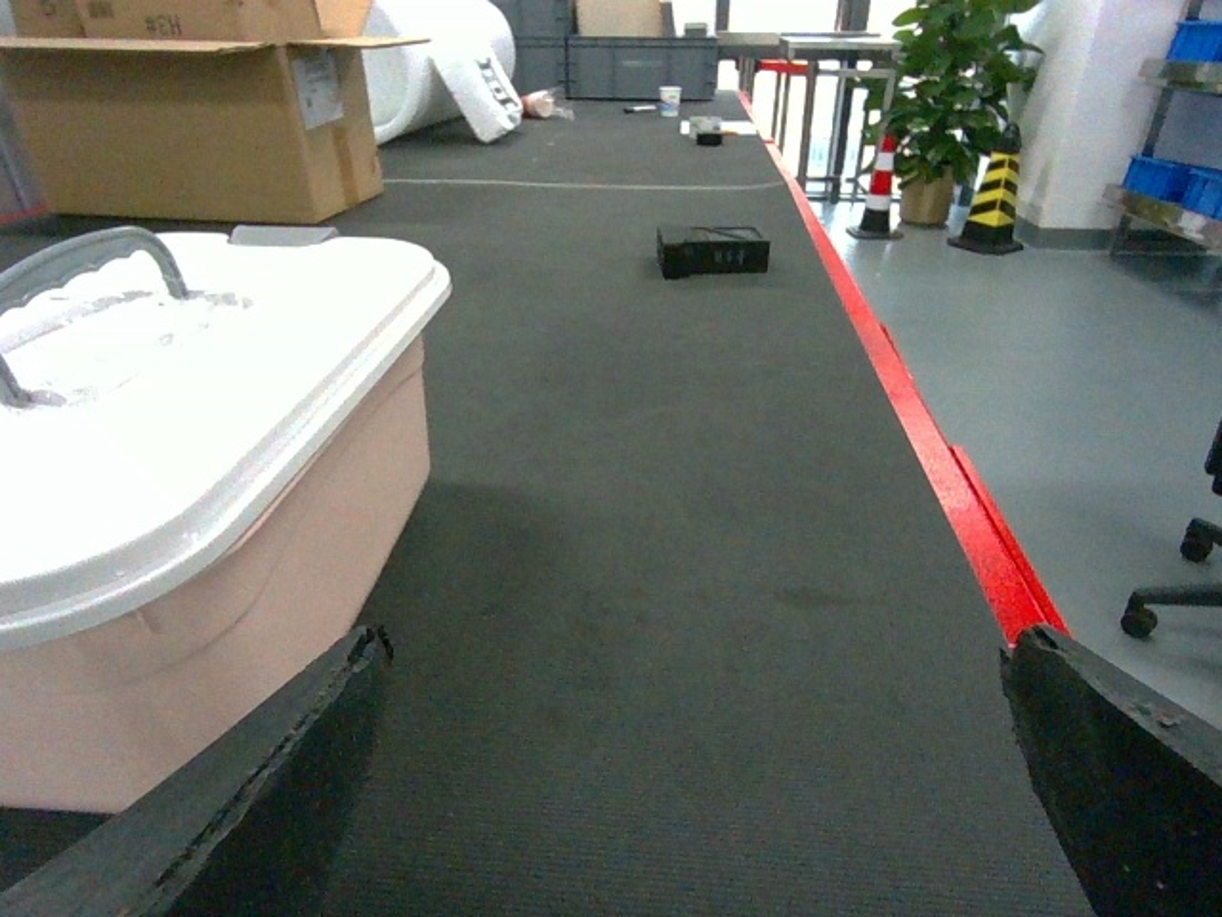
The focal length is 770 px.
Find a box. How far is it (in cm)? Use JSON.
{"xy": [212, 593], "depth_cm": 25.7}
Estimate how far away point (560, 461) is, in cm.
56.9
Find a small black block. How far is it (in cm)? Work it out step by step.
Pixel: (711, 251)
Edge pixels: (657, 253), (768, 253)
Size in pixels = 768 - 657 = 111 px
Real size ≈ 14.4 cm
Distance from the camera = focal length × real size / size in pixels = 770 × 14.4 / 111 = 99.9 cm
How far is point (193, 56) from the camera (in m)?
1.058
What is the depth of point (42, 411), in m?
0.283
